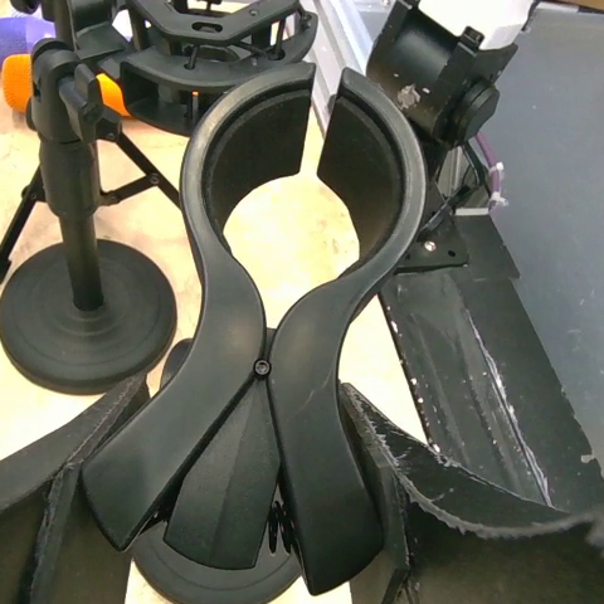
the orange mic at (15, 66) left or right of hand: left
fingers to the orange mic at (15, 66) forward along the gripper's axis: 13 inches
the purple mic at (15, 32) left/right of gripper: left
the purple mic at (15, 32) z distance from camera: 17 inches
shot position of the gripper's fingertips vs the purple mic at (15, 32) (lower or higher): lower
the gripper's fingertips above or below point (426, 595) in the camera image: above
